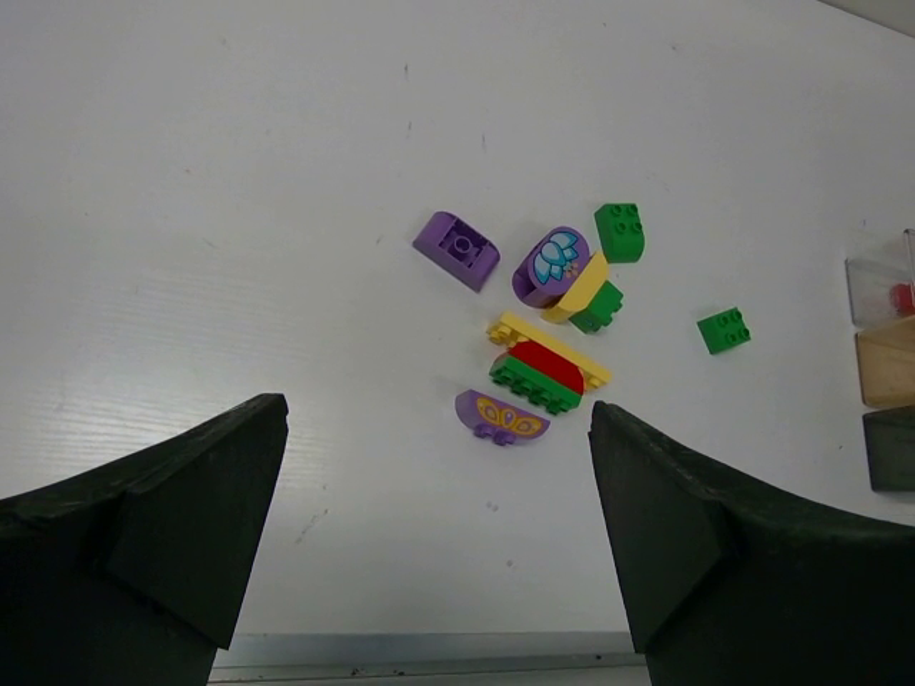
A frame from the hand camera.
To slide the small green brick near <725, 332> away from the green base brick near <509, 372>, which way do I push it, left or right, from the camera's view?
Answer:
Right
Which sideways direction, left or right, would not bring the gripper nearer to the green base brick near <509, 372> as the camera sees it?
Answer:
Left
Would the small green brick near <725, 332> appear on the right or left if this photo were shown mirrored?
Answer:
Left
